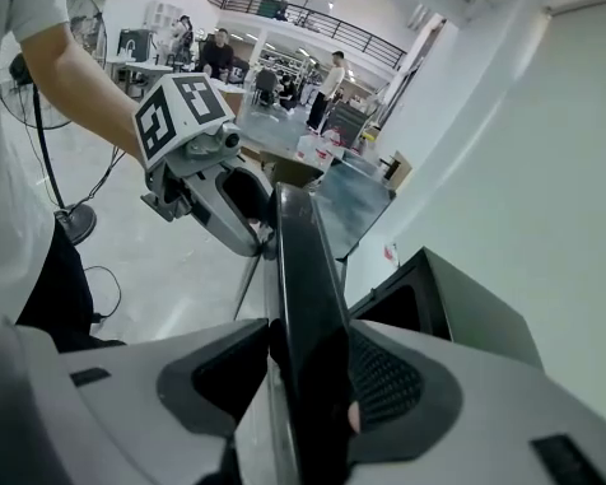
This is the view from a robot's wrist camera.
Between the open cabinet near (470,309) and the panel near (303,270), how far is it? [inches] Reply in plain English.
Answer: About 8.4 inches apart.
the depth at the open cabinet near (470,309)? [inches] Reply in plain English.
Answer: 7.1 inches.
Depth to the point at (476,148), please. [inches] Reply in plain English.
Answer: It's 32.4 inches away.
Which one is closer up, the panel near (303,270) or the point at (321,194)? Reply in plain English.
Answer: That's the panel near (303,270).
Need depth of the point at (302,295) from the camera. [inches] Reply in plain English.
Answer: Its depth is about 4.7 inches.
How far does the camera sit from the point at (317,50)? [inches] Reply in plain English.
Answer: 160.2 inches, roughly.
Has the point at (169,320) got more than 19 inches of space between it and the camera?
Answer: yep
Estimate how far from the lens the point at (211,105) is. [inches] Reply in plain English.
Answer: 6.2 inches.
